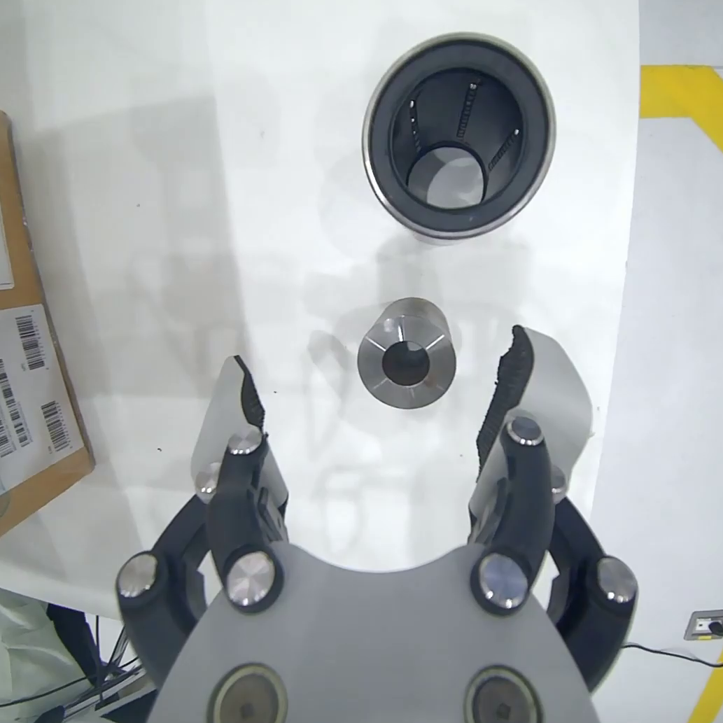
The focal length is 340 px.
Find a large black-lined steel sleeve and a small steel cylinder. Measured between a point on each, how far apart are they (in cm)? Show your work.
Large black-lined steel sleeve: at (458, 175), depth: about 14.9 cm
Small steel cylinder: at (407, 362), depth: about 12.4 cm
Offset in the image plane: about 8.8 cm
Depth offset = 14.9 - 12.4 = 2.5 cm
Straight-line distance = sqrt(offset in the image plane^2 + depth offset^2) = sqrt(8.8^2 + 2.5^2) = 9.1 cm
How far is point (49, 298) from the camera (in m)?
0.198
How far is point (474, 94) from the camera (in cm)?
9.4
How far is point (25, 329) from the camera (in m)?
0.186
